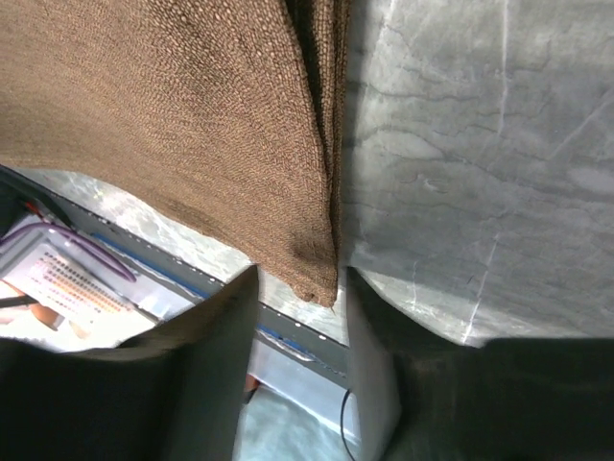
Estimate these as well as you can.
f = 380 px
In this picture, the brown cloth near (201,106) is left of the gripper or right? It's left for the brown cloth near (201,106).
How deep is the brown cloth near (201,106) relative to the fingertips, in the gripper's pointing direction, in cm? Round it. The brown cloth near (201,106) is 2 cm ahead.
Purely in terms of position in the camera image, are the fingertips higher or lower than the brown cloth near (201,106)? The fingertips are lower in the camera image.
